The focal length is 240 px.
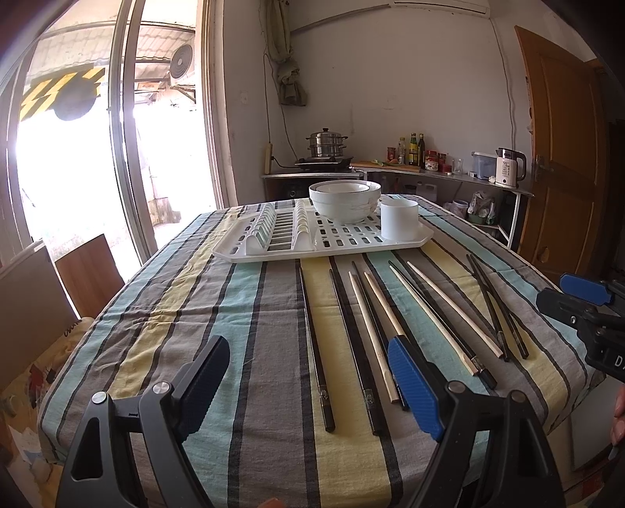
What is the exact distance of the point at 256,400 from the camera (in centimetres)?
16.7

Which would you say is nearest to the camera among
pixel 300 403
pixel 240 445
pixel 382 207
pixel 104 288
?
pixel 240 445

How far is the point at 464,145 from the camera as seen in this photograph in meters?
1.302

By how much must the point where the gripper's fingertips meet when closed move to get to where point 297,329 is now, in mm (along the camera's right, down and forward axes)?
(-12, 22, 108)

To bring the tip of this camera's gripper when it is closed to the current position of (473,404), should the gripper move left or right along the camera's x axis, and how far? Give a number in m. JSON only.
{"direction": "right", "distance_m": 0.054}

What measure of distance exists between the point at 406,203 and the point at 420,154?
143.5 centimetres

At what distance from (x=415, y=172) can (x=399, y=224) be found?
1.088m

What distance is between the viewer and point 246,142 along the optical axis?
4.599 ft

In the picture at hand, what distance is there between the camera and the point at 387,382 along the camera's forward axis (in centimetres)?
17.0

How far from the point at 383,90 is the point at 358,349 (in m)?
1.939

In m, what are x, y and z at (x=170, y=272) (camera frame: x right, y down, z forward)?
(-0.244, -0.002, 0.372)

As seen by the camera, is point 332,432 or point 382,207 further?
point 382,207

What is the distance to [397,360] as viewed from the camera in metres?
0.101

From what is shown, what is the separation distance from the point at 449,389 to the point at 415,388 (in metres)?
0.015

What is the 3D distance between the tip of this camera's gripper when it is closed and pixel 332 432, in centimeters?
7.8

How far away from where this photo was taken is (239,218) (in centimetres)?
58.1

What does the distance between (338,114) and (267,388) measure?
199.7 centimetres

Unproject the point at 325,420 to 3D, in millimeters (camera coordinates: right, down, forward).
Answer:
(11, 104, 148)

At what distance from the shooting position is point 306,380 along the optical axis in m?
0.184

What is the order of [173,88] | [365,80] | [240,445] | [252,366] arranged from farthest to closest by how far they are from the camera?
[173,88]
[365,80]
[252,366]
[240,445]

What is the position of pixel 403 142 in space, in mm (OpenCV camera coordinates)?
(693, -968, 1493)

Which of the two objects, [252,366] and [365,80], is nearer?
[252,366]

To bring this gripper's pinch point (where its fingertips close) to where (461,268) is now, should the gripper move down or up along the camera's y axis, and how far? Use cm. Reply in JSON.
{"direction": "up", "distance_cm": 4.2}

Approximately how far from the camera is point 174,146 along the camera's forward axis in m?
2.362

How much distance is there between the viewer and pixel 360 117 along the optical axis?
156.0 cm

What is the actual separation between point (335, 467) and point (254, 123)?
5.841 ft

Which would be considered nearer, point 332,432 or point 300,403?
point 332,432
